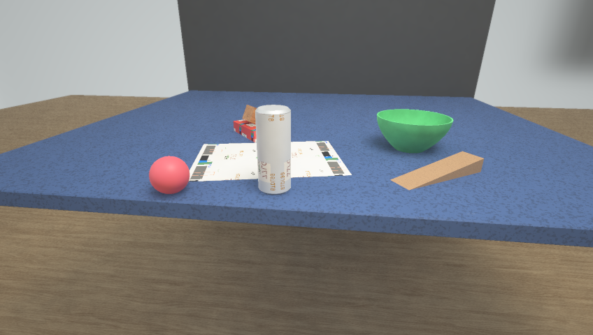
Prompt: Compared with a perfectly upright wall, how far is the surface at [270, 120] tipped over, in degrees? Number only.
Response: 0

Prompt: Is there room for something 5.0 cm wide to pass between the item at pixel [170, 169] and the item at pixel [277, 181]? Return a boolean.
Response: true

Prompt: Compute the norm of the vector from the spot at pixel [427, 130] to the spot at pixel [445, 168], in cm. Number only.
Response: 9.4

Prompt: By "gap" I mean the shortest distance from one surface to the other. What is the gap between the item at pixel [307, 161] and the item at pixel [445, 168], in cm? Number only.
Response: 6.7

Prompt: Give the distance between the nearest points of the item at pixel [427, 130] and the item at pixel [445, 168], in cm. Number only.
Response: 5.0

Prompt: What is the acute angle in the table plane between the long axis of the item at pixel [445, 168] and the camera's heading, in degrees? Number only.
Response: 64

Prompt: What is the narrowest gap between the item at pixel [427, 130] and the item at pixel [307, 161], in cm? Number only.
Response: 11.2

